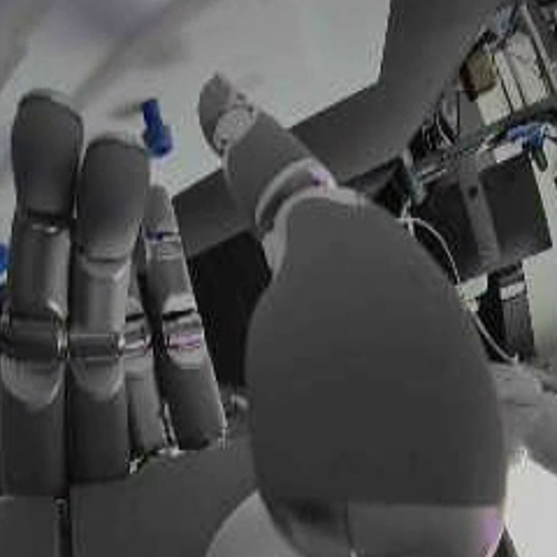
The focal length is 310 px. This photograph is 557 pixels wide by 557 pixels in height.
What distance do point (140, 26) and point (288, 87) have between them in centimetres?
11.0

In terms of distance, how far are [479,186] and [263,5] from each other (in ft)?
3.746

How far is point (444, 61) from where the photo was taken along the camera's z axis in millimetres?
242

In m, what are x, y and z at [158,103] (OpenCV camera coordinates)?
(-0.056, -0.068, 0.133)

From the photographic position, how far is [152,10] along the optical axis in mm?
85

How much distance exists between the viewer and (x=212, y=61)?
0.408 ft

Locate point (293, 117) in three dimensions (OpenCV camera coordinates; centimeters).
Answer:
(1.4, -9.9, 23.0)

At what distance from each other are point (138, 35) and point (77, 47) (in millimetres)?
22

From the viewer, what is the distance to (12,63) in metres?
0.056

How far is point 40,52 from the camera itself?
0.237 feet

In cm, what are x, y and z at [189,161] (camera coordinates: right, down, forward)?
(-6.6, -7.1, 22.0)

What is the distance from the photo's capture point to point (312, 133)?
294mm

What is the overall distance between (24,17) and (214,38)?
74 mm

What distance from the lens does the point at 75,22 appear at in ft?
0.234

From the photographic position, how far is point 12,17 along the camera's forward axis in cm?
5.5

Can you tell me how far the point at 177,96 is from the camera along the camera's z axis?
136 millimetres
